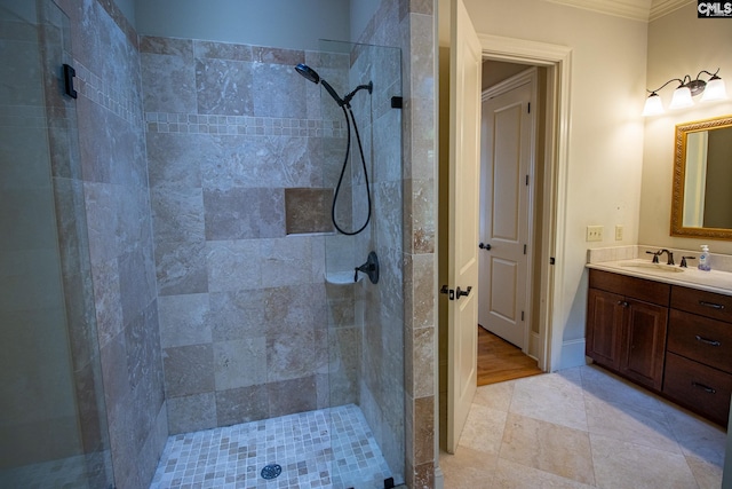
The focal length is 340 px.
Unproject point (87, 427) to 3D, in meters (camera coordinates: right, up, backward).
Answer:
(-1.01, -0.66, -1.24)

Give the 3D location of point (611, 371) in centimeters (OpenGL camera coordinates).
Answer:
(195, -101, -271)

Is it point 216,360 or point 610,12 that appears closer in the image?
point 216,360

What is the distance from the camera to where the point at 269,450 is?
1945 mm

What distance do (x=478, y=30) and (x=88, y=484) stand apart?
3.06m

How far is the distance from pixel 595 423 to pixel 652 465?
0.36 m

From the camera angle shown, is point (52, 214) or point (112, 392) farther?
point (112, 392)

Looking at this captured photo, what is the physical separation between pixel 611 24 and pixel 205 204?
10.6 feet

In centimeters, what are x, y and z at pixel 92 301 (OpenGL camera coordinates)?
(-101, -21, -126)

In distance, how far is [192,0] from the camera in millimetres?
1927

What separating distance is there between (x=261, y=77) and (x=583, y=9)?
241 centimetres

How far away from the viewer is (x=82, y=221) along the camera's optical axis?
123 cm

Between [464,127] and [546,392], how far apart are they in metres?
1.97

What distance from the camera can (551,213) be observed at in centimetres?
261

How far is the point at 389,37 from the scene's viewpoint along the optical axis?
5.14 feet

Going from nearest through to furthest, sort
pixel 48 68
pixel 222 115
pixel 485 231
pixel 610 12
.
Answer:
1. pixel 48 68
2. pixel 222 115
3. pixel 610 12
4. pixel 485 231

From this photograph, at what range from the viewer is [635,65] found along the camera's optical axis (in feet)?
8.93

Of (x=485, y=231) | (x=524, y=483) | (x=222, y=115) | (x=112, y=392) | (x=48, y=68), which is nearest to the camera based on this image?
(x=48, y=68)

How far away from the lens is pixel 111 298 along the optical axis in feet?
4.62

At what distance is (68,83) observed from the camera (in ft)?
3.81

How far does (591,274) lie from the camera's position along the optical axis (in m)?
2.74

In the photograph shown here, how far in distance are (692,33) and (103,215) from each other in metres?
3.81
